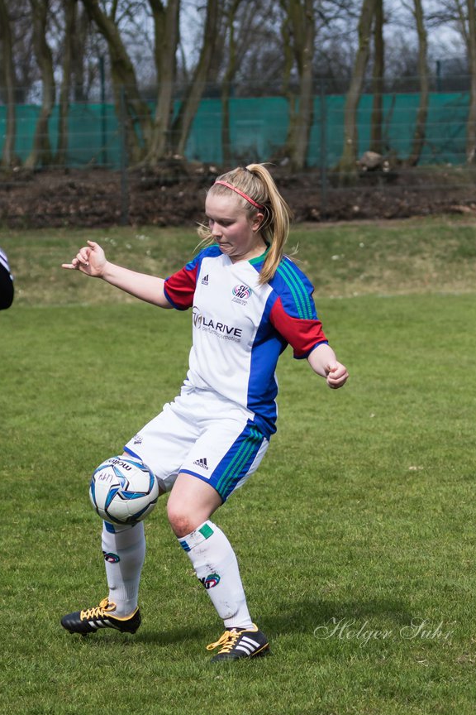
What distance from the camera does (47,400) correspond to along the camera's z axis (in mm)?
10983

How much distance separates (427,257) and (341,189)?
4.08m

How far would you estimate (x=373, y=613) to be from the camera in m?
5.28

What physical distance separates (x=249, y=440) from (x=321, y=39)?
3418 centimetres

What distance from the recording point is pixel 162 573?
238 inches

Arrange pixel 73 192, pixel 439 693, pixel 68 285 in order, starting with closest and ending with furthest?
pixel 439 693, pixel 68 285, pixel 73 192

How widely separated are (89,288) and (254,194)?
1495 cm

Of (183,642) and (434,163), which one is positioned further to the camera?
(434,163)

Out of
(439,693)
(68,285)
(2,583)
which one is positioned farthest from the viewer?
(68,285)

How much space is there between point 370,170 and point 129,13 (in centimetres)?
1246

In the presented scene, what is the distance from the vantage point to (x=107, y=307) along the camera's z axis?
1845 centimetres

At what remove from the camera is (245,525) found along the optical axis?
6.84 meters

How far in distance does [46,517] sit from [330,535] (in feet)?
5.41

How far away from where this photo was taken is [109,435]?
9.36 metres

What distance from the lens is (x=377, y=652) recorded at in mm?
4806

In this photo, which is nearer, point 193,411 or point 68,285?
point 193,411

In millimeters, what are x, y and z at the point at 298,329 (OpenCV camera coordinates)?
(228, -104, 4723)

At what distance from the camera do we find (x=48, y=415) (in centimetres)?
1028

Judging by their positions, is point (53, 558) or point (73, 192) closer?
point (53, 558)

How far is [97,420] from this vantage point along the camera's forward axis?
9988 millimetres

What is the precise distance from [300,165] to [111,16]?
36.3ft

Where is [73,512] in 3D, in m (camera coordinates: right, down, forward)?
(-0.95, 0.89, 7.23)

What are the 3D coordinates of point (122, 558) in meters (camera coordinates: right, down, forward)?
(-0.46, 0.80, 4.99)
